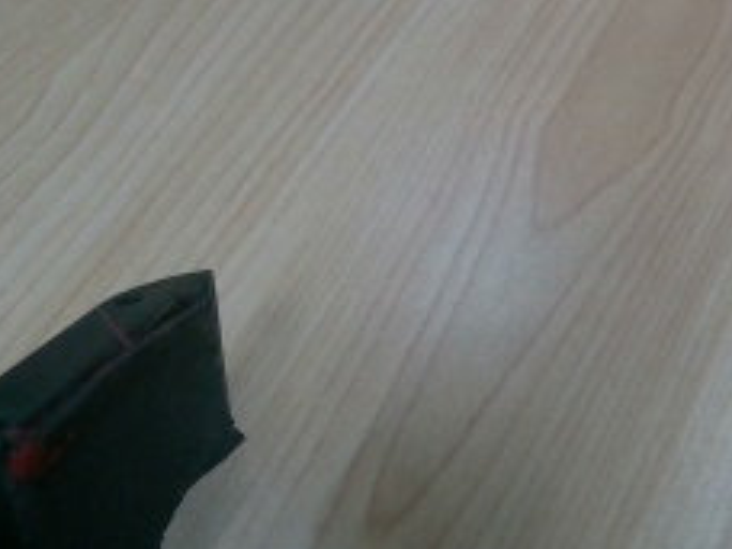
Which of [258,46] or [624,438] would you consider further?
[258,46]

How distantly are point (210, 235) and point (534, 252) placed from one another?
6.6 cm

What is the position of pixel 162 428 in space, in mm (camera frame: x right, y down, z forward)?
(-22, 17, 81)

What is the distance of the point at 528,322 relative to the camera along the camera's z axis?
119 millimetres

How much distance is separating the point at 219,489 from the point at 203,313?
0.144ft

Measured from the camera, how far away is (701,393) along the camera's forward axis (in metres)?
0.103

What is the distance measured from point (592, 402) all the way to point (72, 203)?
0.119m

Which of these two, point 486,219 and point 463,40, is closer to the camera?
point 486,219

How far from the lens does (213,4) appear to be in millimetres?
188

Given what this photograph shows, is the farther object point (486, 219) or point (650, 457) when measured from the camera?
point (486, 219)

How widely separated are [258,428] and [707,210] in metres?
0.089

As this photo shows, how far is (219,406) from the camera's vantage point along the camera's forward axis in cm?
9.4

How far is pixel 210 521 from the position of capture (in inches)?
4.65

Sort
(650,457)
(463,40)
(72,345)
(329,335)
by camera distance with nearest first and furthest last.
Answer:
(72,345) → (650,457) → (329,335) → (463,40)

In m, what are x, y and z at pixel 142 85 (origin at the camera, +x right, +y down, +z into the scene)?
(-0.052, -0.045, 0.179)

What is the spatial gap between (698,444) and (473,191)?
0.207 feet

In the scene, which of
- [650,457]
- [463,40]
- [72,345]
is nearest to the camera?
[72,345]

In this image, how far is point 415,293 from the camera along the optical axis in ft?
0.420

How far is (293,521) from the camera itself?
114 millimetres

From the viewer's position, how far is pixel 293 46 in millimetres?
171

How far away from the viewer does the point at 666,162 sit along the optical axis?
126mm

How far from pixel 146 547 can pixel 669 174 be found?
0.104 m

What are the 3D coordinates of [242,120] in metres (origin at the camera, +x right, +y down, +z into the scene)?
(-0.027, -0.034, 0.163)
